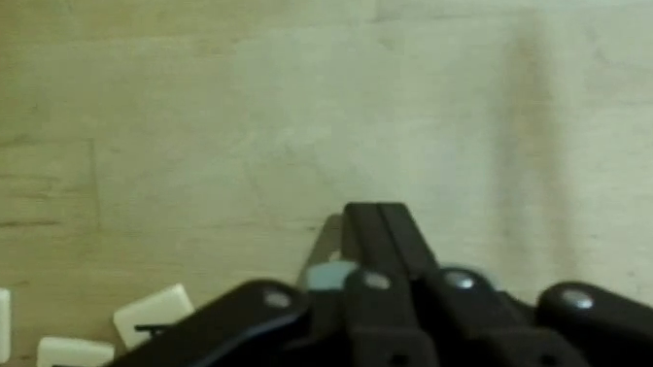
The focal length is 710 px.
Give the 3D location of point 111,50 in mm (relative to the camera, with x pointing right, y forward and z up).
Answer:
(-50, 160, 31)

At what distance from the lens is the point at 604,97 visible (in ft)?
0.589

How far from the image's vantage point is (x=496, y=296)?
0.420ft

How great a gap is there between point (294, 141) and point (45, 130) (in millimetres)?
59

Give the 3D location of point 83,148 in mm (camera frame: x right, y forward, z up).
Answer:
(-58, 164, 8)

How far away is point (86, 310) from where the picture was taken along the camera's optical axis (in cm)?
17.3

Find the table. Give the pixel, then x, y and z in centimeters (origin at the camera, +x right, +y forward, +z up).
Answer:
(219, 89), at (-2.5, 16.5, 2.2)

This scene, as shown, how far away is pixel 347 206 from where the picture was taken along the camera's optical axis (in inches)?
6.60

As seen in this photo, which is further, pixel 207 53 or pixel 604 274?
pixel 604 274

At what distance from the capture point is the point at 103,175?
16.6 centimetres

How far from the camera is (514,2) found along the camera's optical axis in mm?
171

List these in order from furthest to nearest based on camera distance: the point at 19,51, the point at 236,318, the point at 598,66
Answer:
the point at 598,66 → the point at 19,51 → the point at 236,318

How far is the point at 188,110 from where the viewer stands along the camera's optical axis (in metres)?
0.165

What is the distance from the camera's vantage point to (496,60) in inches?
6.84

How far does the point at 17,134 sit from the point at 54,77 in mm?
17

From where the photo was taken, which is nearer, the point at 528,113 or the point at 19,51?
the point at 19,51

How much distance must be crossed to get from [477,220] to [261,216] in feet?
0.176

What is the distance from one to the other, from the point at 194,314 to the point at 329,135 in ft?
0.228
